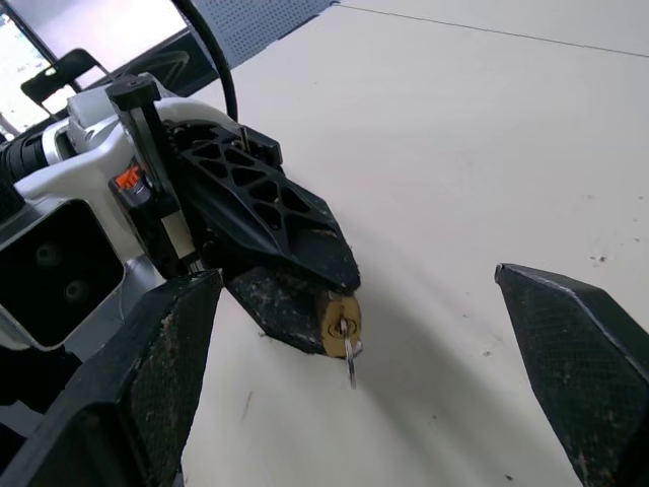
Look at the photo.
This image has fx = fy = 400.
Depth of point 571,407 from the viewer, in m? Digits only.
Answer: 0.072
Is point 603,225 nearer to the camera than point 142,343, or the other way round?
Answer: point 142,343
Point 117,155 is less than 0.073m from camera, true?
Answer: No
